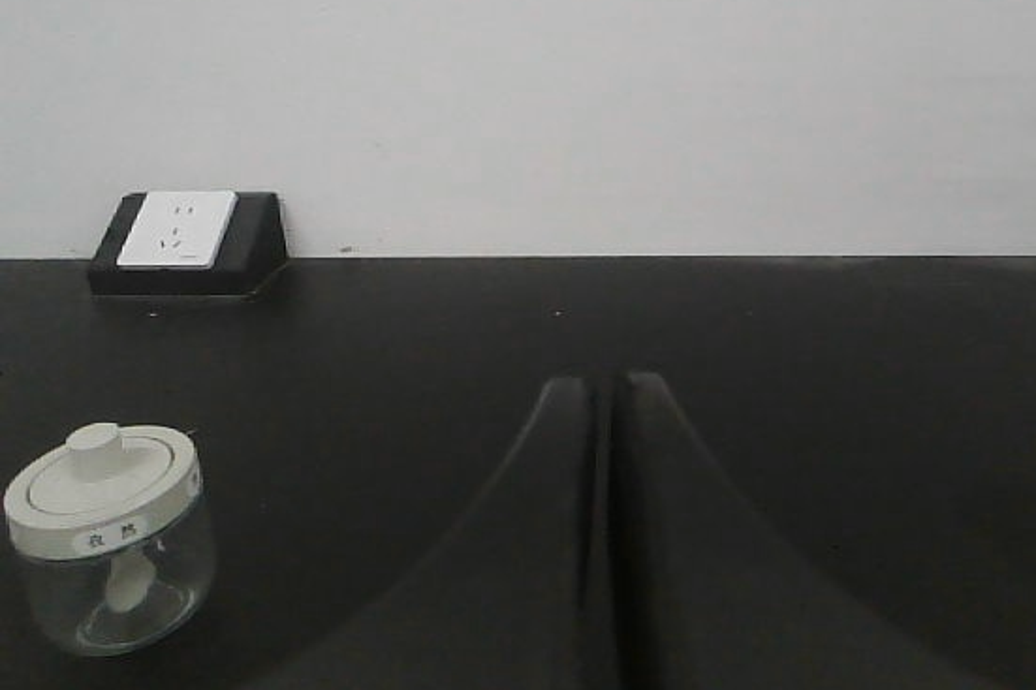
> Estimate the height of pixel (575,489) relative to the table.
27.3 cm.
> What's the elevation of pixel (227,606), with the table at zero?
0.0 cm.
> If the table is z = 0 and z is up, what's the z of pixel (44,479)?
8.1 cm.
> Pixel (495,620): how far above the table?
27.7 cm.
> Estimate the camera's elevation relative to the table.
32.9 cm.
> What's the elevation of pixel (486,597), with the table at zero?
27.6 cm.
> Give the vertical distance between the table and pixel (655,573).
27.4 cm.
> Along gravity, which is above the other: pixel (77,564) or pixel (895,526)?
Pixel (77,564).
